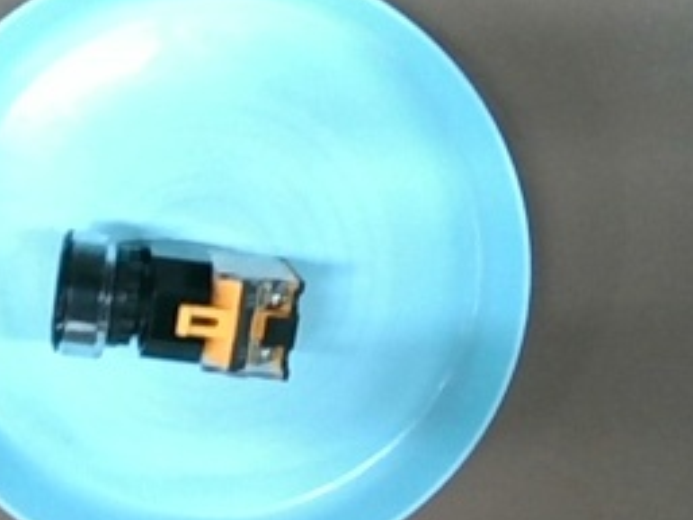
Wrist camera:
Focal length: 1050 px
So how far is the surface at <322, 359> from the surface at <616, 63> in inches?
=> 4.7
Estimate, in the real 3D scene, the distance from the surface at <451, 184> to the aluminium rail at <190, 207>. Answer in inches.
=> not in view
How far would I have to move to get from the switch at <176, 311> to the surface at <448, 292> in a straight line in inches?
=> 3.3
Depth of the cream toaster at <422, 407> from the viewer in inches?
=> not in this picture
